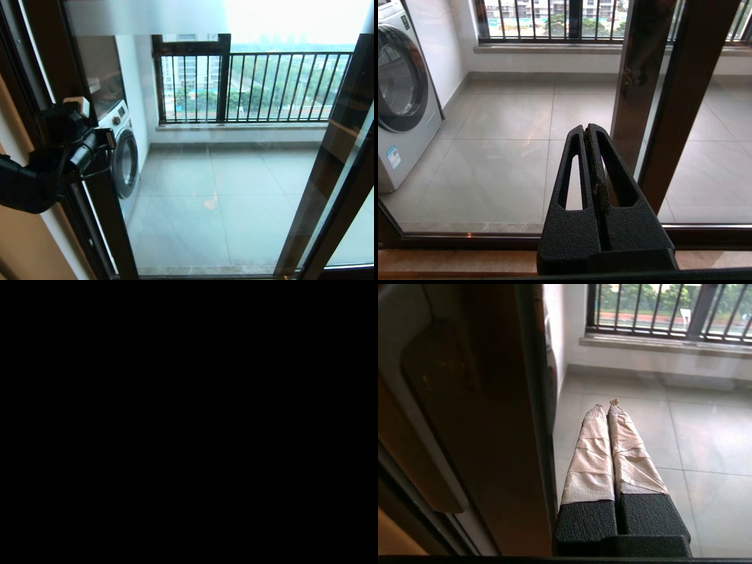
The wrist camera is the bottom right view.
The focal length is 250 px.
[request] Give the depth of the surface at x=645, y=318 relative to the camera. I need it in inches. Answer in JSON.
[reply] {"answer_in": 71.6}
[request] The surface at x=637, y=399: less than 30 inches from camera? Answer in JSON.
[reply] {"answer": false}
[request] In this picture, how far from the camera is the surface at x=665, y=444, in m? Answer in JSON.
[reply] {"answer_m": 1.481}
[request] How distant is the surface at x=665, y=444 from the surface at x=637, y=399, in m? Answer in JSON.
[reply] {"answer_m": 0.434}
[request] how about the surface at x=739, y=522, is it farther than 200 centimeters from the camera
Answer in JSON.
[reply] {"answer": false}
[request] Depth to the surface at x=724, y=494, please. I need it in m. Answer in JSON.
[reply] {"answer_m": 1.224}
